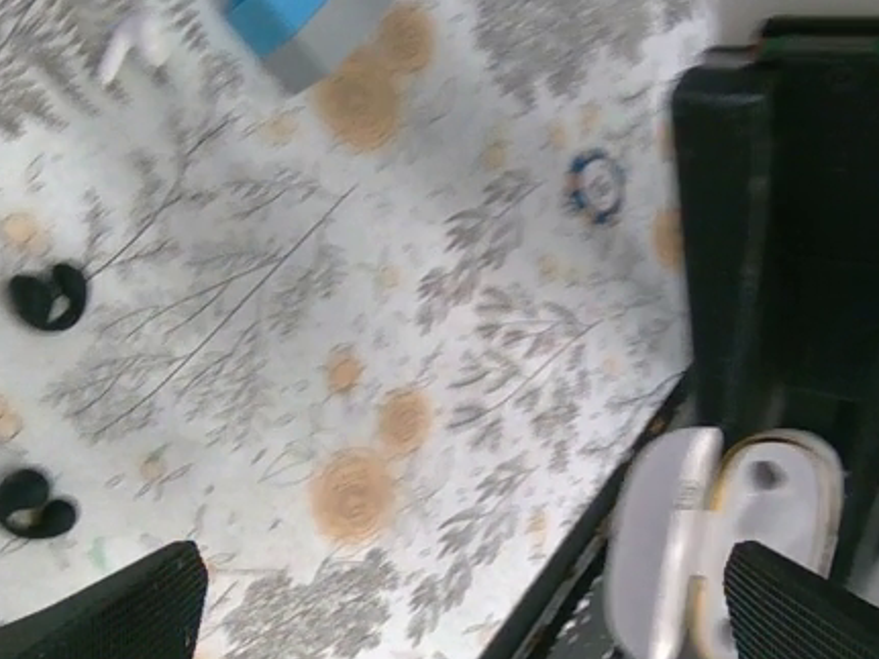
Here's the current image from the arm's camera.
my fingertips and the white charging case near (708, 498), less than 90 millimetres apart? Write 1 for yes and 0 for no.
1
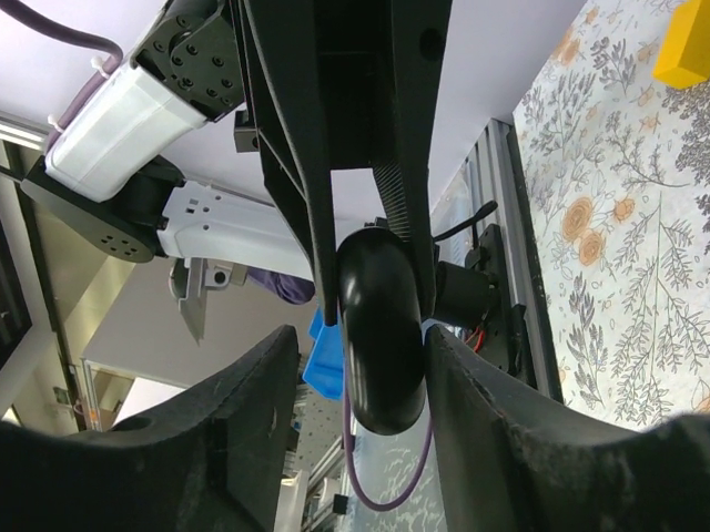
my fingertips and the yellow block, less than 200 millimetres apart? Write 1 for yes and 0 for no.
0
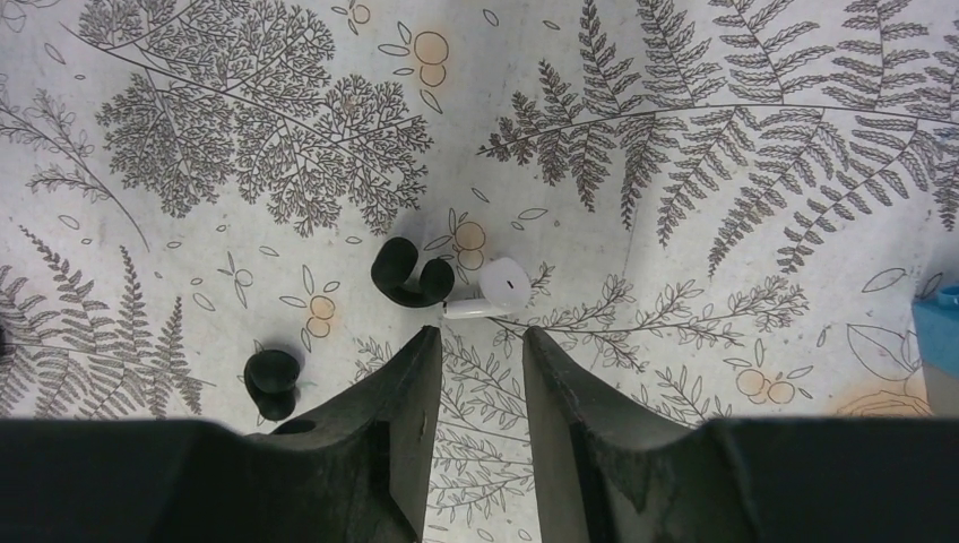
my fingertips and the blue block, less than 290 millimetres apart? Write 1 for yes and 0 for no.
1
